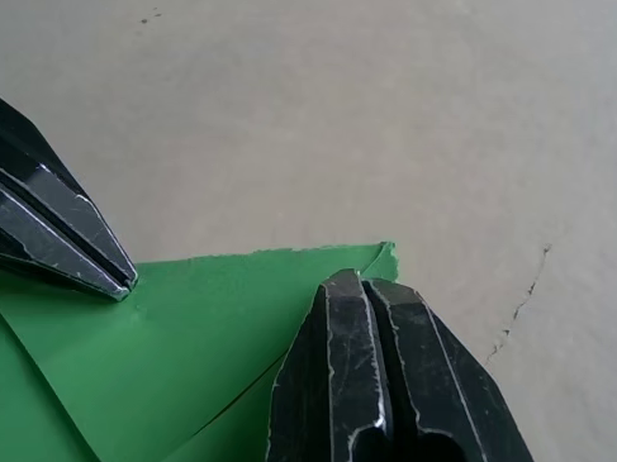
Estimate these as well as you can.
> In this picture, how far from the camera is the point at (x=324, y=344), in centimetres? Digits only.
6.9
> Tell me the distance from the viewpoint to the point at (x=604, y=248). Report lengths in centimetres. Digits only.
10.7
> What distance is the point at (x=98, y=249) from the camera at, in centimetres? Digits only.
10.5
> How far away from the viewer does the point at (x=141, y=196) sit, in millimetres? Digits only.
130
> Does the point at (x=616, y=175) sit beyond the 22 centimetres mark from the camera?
nope
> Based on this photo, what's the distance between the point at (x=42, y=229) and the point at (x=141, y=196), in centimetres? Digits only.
3.2
